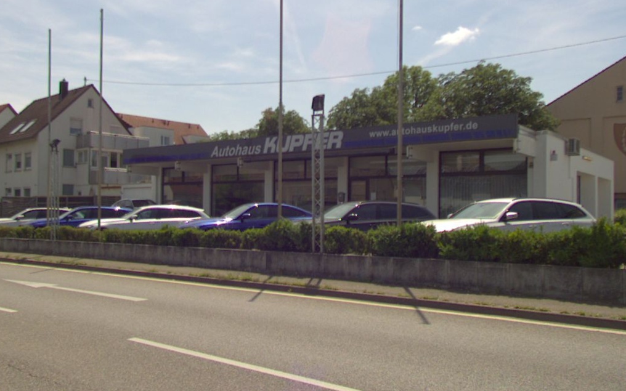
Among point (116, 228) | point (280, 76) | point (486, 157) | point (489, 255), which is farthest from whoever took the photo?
point (486, 157)

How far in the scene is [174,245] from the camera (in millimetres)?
14913

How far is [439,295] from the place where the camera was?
379 inches

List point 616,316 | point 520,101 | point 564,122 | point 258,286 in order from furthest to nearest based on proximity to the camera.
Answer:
point 564,122 > point 520,101 > point 258,286 > point 616,316

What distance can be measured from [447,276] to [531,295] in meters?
1.34

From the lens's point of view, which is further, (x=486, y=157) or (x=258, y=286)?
(x=486, y=157)

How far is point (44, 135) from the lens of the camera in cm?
4691

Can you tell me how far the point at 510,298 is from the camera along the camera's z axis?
9177 mm

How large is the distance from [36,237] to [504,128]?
656 inches

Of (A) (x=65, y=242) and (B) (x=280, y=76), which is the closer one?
(B) (x=280, y=76)

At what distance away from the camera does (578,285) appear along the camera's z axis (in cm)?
912

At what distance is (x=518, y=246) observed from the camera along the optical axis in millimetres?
9684

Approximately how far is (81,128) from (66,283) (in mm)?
40552

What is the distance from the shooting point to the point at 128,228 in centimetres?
1947

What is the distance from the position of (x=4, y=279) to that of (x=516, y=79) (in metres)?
41.6

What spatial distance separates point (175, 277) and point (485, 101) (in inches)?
1521

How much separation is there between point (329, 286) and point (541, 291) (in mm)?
3240

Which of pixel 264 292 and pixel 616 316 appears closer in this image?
pixel 616 316

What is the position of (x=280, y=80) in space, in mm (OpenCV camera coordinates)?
(-742, -2451, 13550)

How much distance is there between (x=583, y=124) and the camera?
52286mm

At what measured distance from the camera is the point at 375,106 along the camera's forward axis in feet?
172

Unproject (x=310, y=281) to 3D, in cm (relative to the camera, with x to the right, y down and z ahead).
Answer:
(-6, 152, 1125)

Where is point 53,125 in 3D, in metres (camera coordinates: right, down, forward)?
(-20.77, -5.44, 47.48)
